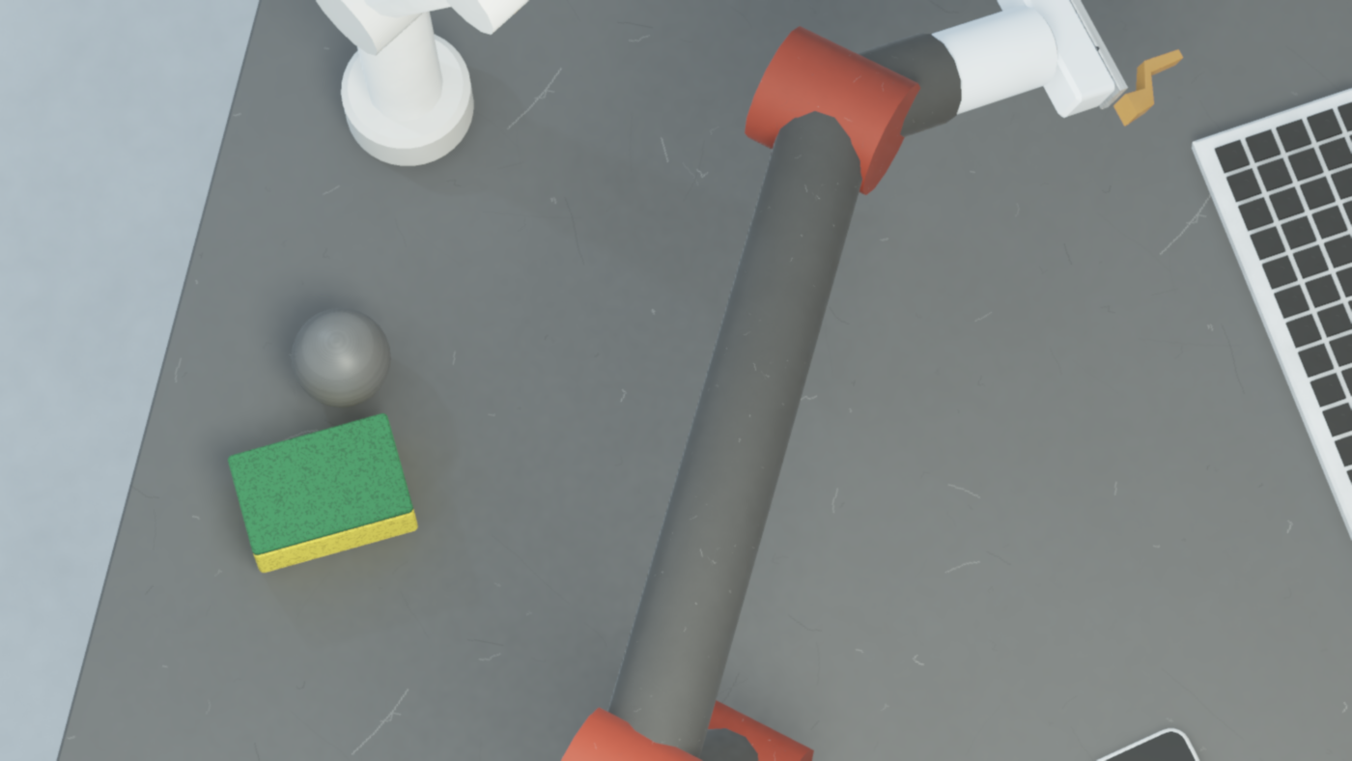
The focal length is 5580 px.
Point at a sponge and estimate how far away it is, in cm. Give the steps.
Pixel: (323, 493)
Edge pixels: (242, 515), (402, 470)
Span in pixels = √((402 - 242)² + (515 - 470)²) = 166 px
Real span ≈ 9.4 cm
Distance from the camera = focal length · real span / span in pixels = 5580 · 9.4 / 166 = 316.0 cm
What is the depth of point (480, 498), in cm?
318.7
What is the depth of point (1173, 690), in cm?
313.3
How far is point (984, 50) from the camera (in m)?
3.07
